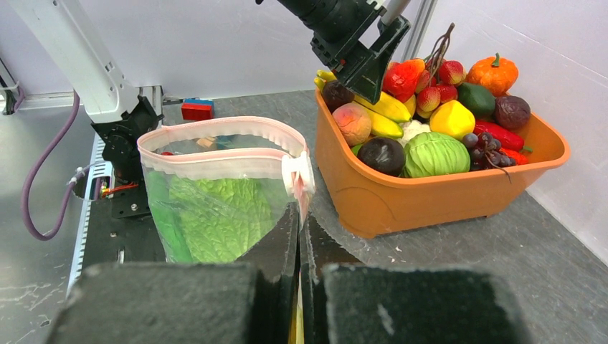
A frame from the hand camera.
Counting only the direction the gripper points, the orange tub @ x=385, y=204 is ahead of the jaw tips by 16.1cm.
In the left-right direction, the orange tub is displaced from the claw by 11.9cm to the right.
